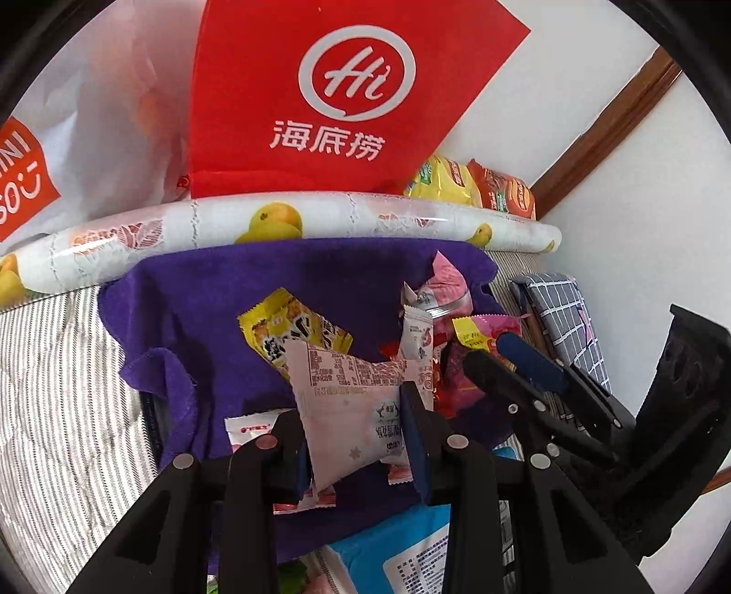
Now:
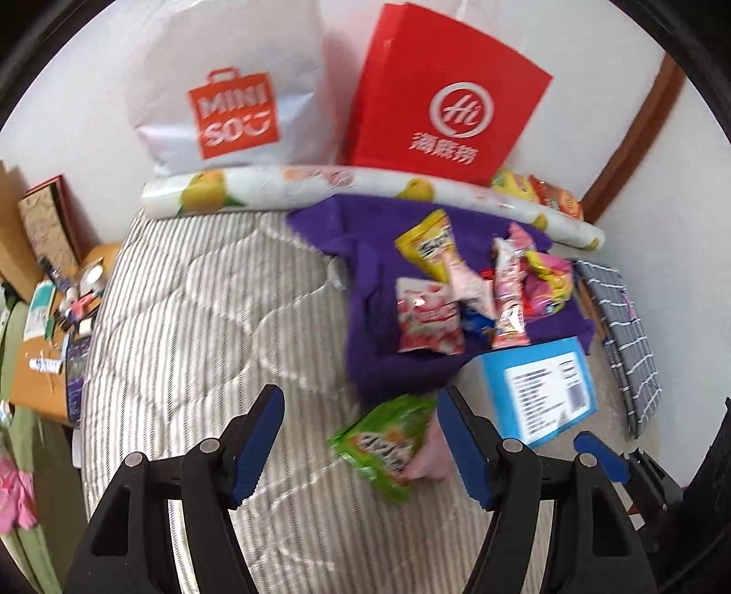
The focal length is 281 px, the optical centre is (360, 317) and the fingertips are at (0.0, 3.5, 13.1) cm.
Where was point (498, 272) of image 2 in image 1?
[403, 358]
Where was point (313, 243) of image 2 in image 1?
[122, 347]
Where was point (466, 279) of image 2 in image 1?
[337, 400]
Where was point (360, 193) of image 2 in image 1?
[178, 249]
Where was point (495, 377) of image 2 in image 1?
[369, 579]
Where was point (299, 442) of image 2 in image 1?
out of view
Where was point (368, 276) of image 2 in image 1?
[180, 419]
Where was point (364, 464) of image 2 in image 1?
out of view
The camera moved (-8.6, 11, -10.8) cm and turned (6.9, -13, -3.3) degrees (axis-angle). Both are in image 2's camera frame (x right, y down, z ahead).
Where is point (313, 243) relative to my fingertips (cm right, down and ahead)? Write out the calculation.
Same point in image 1: (122, 347)
Lens distortion: large, but it mostly cancels out here
Without the rotation = (122, 347) rotated by (-6.9, 13, 3.3) degrees = (211, 365)
Shift in y = 365 - 243 = 122 px
Pixels from centre = 365 - 317 = 48 px
Depth = (focal length * move down - pixels from centre * move ahead) / shift = (281 * 11 - 48 * (-10.8)) / 122 = (3091 - (-518.4)) / 122 = 3609.4 / 122 = 29.6 cm
Right of the camera: about -5.2 cm
Down from the camera: about -8.1 cm
From the fingertips = (right, down, depth) - fingertips = (-5.2, -8.1, 29.6) - (0.0, 3.5, 13.1) = (-5.2, -11.6, 16.5) cm
If I closed now, would that point be between the fingertips? no
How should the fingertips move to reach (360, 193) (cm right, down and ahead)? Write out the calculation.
Same point in image 1: (178, 249)
Lens distortion: too large to triangulate
Depth by eye: about 29.8 cm
Right of the camera: about 0.0 cm
Down from the camera: about -14.2 cm
From the fingertips = (right, down, depth) - fingertips = (0.0, -14.2, 29.8) - (0.0, 3.5, 13.1) = (0.0, -17.7, 16.7) cm
If I closed now, would that point be between the fingertips? no
